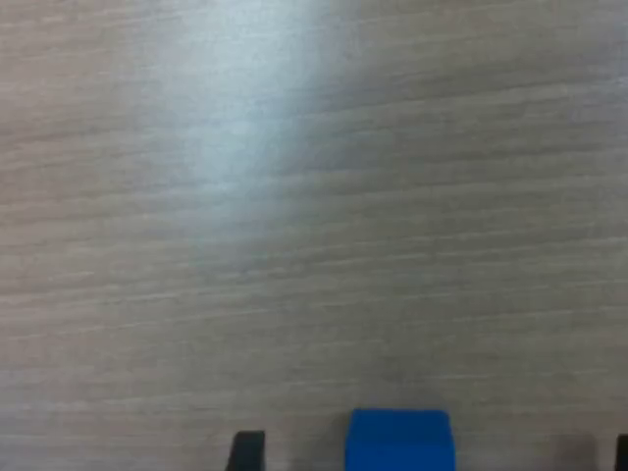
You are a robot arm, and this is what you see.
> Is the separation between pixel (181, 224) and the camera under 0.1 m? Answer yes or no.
No
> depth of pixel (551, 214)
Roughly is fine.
Approximately 0.16 m
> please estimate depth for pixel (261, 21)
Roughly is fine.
Approximately 0.17 m
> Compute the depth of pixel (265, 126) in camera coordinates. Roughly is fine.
Approximately 0.17 m
